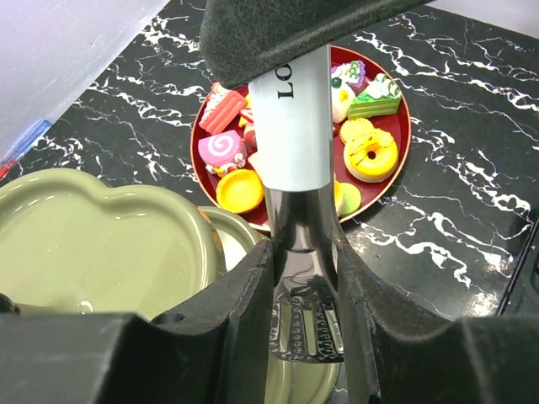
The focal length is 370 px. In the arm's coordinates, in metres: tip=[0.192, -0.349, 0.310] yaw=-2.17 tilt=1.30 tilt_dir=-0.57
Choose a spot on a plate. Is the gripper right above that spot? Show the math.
Plate: pixel (393, 124)
Spot straight below the gripper: (305, 248)
Offset right in the image ≈ 0.086 m
Offset up in the image ≈ 0.266 m
Image right, in the arm's axes = (cos(yaw), sin(yaw)) = (cos(-2.17), sin(-2.17)) = (-0.564, -0.826)
Image up, in the arm's axes = (-sin(yaw), cos(yaw)) = (0.826, -0.564)
Move = offset right × image right + offset up × image up = 0.086 × (-0.564, -0.826) + 0.266 × (0.826, -0.564) = (0.171, -0.221) m
Target = tip + move = (0.192, -0.349) + (0.171, -0.221) = (0.363, -0.570) m
Length of the move = √(0.171² + (-0.221)²) = 0.279 m
Lined up (within 0.02 m)? 0.279 ≥ 0.02, so no
